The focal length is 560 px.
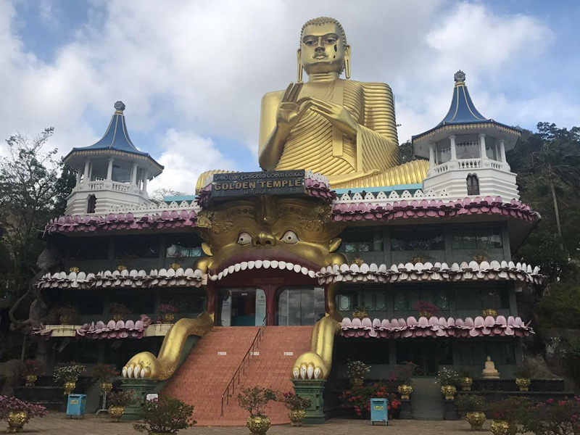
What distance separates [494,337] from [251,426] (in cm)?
1355

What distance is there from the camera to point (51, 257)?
1054 inches

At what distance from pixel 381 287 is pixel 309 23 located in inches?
755

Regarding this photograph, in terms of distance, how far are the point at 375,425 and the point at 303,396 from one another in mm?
2329

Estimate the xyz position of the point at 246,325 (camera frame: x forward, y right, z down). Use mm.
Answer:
(29469, -2261, 5644)

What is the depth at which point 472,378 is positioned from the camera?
20734mm

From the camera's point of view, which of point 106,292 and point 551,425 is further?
point 106,292

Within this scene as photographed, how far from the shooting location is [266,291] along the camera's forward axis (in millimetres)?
25141

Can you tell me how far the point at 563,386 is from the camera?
19750 millimetres

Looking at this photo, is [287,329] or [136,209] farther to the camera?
[136,209]

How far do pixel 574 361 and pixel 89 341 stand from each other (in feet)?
67.6

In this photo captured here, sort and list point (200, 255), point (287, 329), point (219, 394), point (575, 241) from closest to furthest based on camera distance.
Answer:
point (219, 394), point (287, 329), point (200, 255), point (575, 241)

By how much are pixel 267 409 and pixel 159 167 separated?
1766 cm

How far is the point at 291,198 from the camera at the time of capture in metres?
24.2

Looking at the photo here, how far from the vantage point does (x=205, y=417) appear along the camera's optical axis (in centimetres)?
1684

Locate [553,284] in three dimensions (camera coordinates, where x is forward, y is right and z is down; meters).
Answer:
(28.69, 13.45, 3.42)

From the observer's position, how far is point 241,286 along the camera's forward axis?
83.2ft

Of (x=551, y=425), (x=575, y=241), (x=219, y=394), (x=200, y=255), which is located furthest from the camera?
(x=575, y=241)

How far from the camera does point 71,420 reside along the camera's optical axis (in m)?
17.7

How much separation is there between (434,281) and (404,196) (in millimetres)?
3822

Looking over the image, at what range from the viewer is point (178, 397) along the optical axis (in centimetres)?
1831

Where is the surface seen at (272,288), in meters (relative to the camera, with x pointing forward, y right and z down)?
(25.00, -0.76, 3.14)
